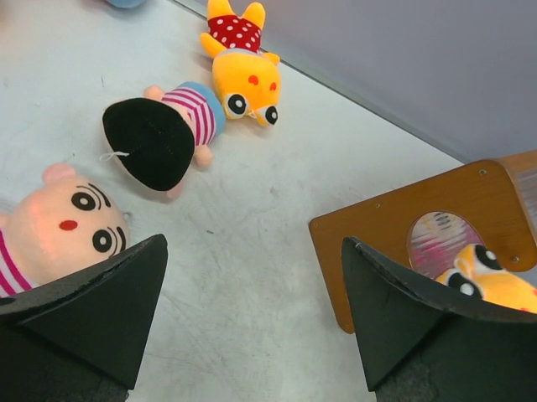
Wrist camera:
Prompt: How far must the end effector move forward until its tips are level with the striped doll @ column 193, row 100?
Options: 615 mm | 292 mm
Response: 292 mm

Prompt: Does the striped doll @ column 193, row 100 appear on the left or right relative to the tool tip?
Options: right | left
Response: left

